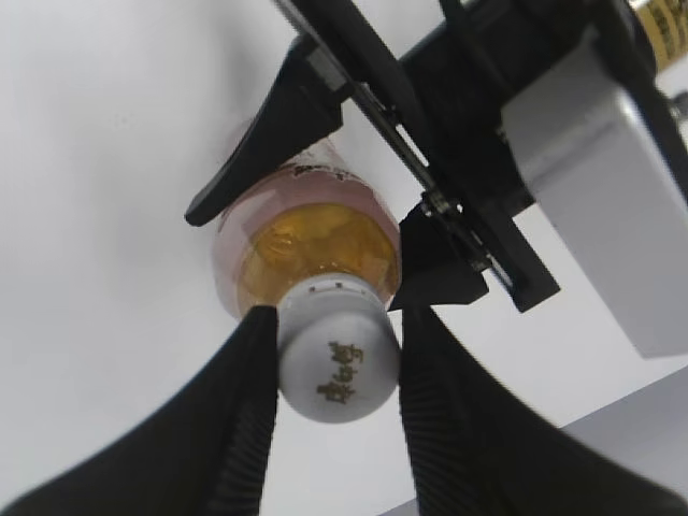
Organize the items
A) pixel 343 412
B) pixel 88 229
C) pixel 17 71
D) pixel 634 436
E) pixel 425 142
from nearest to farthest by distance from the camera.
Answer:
pixel 343 412
pixel 425 142
pixel 17 71
pixel 88 229
pixel 634 436

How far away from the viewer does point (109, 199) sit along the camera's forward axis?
0.944 feet

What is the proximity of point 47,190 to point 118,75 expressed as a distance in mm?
70

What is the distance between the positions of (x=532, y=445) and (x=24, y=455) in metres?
0.349

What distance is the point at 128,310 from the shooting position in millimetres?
315

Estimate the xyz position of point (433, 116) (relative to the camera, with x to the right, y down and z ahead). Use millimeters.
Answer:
(27, -38, 166)

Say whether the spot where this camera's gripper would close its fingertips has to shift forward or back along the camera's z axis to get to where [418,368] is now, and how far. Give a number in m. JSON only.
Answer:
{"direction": "back", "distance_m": 0.022}

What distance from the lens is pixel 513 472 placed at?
6.3 centimetres

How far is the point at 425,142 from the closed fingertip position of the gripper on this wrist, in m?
0.080

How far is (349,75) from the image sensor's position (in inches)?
6.17

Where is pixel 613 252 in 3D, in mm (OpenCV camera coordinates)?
(58, 3, 116)

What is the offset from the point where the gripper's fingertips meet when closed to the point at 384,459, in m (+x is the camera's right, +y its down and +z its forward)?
(0.034, 0.168, 0.342)

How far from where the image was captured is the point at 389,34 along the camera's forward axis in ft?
1.066

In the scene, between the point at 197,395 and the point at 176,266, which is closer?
the point at 197,395

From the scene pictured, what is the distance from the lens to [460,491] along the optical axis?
0.070m

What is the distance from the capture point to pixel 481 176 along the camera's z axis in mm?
175

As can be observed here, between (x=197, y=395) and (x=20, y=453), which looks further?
(x=20, y=453)

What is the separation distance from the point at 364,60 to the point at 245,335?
0.091 m

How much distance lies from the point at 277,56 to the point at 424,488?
0.255 m

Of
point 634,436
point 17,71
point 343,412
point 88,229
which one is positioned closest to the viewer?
point 343,412

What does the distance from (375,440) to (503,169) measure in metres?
0.338

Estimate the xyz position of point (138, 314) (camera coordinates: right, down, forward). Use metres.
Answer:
(-0.125, 0.045, 0.318)

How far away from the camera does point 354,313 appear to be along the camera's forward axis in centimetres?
11.1

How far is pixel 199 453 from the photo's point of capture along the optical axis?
0.068m

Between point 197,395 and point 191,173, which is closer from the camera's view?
point 197,395

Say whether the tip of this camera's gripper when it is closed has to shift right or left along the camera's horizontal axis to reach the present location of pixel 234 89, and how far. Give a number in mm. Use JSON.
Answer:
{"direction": "left", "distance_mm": 61}
